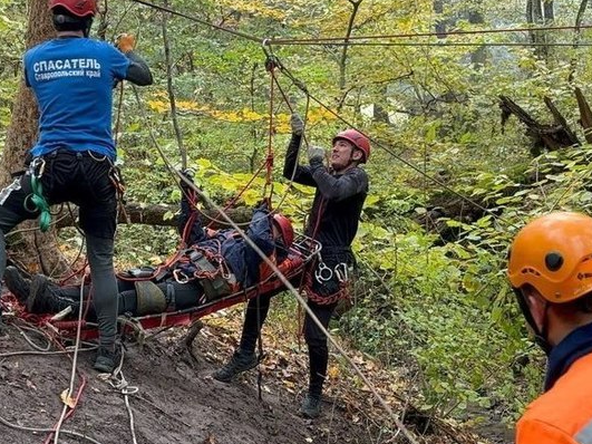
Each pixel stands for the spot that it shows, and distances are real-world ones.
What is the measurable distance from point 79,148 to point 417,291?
129 inches

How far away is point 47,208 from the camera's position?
4.22 meters

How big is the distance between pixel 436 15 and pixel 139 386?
862 centimetres

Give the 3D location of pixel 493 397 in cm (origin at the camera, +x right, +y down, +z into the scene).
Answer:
(189, 168, 704)

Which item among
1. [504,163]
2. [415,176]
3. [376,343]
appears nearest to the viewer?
[376,343]

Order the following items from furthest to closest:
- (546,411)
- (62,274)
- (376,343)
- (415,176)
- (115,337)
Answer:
(415,176) > (376,343) > (62,274) > (115,337) > (546,411)

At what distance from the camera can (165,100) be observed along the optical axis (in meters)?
9.40

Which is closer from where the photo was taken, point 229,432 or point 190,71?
point 229,432

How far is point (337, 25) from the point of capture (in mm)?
9910

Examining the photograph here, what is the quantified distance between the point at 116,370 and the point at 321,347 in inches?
57.4

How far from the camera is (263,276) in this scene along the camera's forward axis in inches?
209

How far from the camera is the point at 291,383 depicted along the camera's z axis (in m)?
6.22

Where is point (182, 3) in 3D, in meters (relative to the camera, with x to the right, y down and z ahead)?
(-1.67, -3.21, 11.18)

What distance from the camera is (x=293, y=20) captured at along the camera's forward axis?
1036cm

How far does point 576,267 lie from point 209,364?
4.28m

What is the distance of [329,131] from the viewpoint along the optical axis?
9.20 meters

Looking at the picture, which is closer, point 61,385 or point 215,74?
point 61,385

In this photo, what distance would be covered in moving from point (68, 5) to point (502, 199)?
325 centimetres

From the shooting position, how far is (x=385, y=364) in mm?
7400

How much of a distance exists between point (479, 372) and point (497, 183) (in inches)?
55.7

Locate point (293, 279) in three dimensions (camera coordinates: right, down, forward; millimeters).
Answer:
(-15, 419, 5450)

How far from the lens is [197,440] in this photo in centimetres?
446

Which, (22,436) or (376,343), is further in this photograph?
(376,343)
